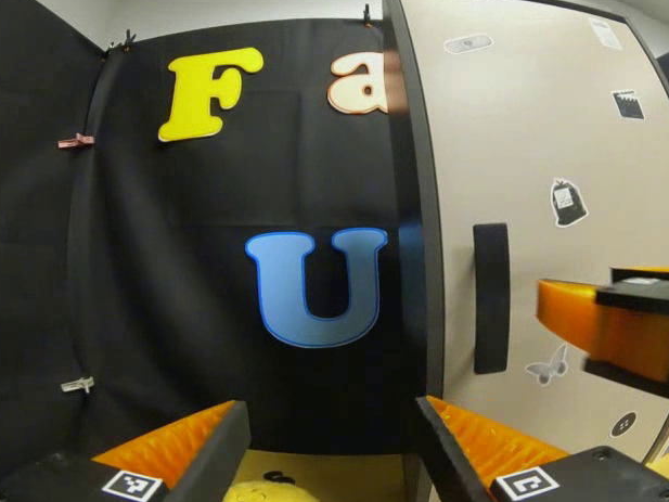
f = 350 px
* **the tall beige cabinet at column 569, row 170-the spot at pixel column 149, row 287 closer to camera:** The tall beige cabinet at column 569, row 170.
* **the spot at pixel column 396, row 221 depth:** 75.6 centimetres.
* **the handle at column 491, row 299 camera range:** 27.8 centimetres.
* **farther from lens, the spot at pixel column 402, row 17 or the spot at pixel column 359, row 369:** The spot at pixel column 359, row 369.
